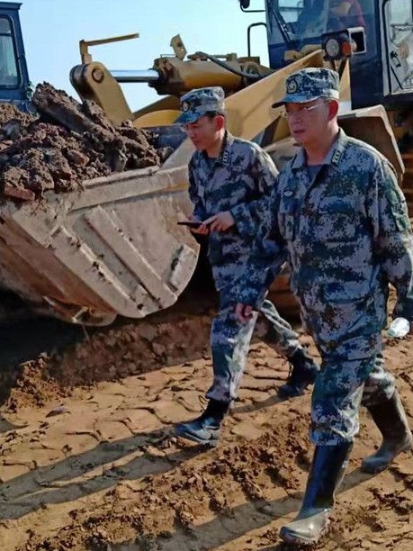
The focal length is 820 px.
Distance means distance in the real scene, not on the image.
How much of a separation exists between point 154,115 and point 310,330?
11.3ft

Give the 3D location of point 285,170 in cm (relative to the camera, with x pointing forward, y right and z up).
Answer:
(324, 31, 41)

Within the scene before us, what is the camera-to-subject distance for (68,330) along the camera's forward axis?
5423 mm

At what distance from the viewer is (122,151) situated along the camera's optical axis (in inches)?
185

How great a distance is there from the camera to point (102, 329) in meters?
5.28

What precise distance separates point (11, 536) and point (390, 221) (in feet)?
6.46

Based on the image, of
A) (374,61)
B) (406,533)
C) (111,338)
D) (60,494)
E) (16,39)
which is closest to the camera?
(406,533)

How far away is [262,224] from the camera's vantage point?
3.39 meters

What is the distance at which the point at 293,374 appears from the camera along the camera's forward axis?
14.9ft

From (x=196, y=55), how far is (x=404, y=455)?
4329mm

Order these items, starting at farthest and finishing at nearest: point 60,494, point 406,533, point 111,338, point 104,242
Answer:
1. point 111,338
2. point 104,242
3. point 60,494
4. point 406,533

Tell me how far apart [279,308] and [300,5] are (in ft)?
9.87

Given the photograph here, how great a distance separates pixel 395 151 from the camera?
6147mm

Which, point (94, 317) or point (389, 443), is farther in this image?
point (94, 317)

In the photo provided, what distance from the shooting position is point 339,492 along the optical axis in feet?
11.5

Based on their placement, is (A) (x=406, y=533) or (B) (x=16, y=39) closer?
(A) (x=406, y=533)

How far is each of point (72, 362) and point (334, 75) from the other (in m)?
2.62

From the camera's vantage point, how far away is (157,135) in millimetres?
5292

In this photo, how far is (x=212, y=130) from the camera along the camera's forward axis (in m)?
3.94

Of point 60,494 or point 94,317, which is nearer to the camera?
point 60,494

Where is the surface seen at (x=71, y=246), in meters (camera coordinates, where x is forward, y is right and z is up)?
(4.22, -0.69, 0.15)

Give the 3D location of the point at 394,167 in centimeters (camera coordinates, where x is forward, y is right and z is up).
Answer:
(623, 143, 82)

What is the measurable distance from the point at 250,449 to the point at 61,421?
109 centimetres
